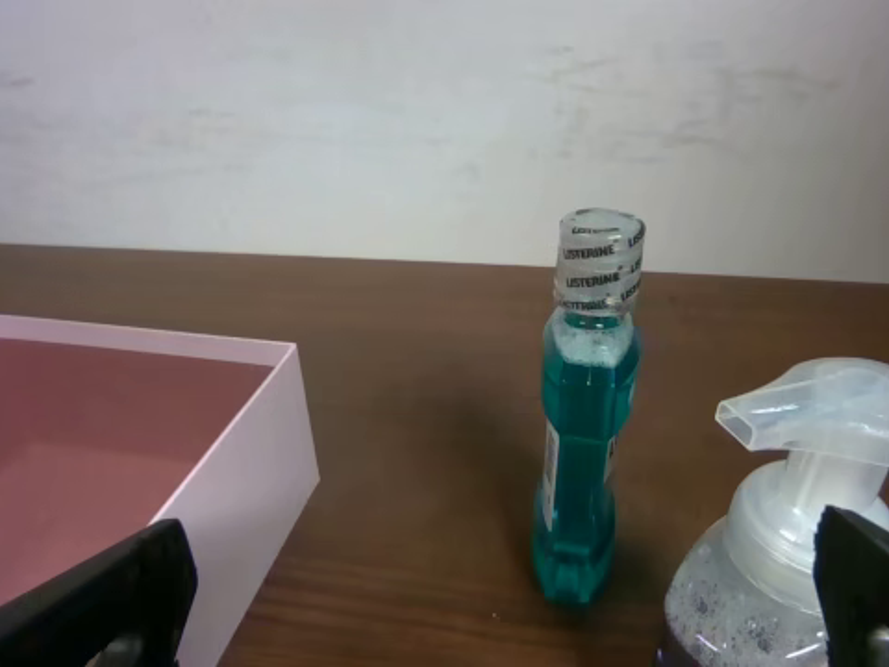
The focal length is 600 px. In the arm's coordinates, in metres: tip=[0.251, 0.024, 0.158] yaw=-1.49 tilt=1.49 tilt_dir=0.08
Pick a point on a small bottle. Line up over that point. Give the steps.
Small bottle: pixel (845, 410)
Where the gripper would land: below the picture
Error right in the picture ~ 0.085 m
Error up in the picture ~ 0.047 m
Picture right, in the arm's axes = (cos(yaw), sin(yaw)) = (cos(-1.49), sin(-1.49)) = (0.081, -0.997)
Picture up, in the arm's axes = (-sin(yaw), cos(yaw)) = (0.997, 0.081)
Move = error right * picture right + error up * picture up = 0.085 * (0.081, -0.997) + 0.047 * (0.997, 0.081) = (0.054, -0.081) m
Goal = tip + move = (0.251, 0.024) + (0.054, -0.081) = (0.305, -0.057) m
Length of the move = sqrt(0.054**2 + (-0.081)**2) = 0.097 m
Lined up already (within 0.02 m)? 0.097 >= 0.02, so no
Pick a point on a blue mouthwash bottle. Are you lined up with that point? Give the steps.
Blue mouthwash bottle: pixel (589, 334)
Where the gripper would land: below the picture
Error right in the picture ~ 0.039 m
Error up in the picture ~ 0.123 m
Picture right, in the arm's axes = (cos(yaw), sin(yaw)) = (cos(-1.49), sin(-1.49)) = (0.081, -0.997)
Picture up, in the arm's axes = (-sin(yaw), cos(yaw)) = (0.997, 0.081)
Move = error right * picture right + error up * picture up = 0.039 * (0.081, -0.997) + 0.123 * (0.997, 0.081) = (0.126, -0.029) m
Goal = tip + move = (0.251, 0.024) + (0.126, -0.029) = (0.377, -0.005) m
Length of the move = sqrt(0.126**2 + (-0.029)**2) = 0.129 m
Lined up (within 0.02 m)? 0.129 >= 0.02, so no
